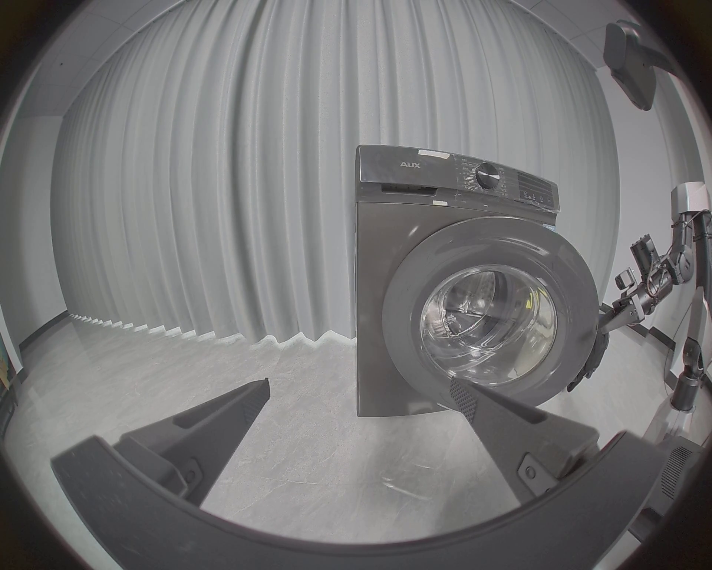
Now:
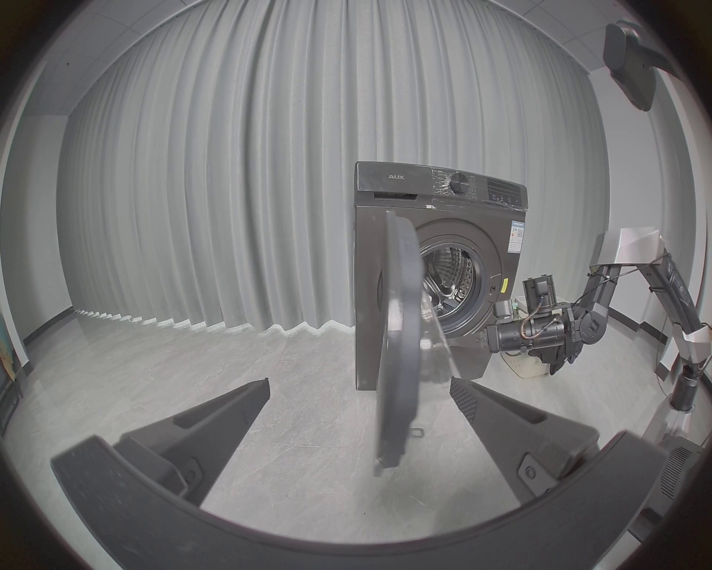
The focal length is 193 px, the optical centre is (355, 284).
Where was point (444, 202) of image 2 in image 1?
[469, 198]
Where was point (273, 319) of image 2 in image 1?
[266, 329]
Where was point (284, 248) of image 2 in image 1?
[277, 252]
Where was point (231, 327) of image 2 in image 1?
[222, 338]
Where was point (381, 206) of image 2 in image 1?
[391, 202]
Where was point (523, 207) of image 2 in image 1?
[555, 209]
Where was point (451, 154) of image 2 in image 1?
[463, 148]
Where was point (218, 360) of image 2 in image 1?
[206, 376]
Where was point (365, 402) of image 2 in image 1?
[367, 430]
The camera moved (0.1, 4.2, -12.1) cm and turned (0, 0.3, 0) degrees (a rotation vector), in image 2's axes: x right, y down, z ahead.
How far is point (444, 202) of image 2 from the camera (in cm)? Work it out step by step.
Same point in image 1: (469, 198)
Lens distortion: too large to triangulate
Depth by eye ≈ 49.8 cm
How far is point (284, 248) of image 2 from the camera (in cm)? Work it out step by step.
Same point in image 1: (277, 252)
Lens distortion: small
Without the rotation = (277, 252) rotated by (0, -0.3, 0) degrees = (276, 252)
Disparity in x = 276 − 284 = -8 px, too small to triangulate
Depth by eye ≈ 105.9 cm
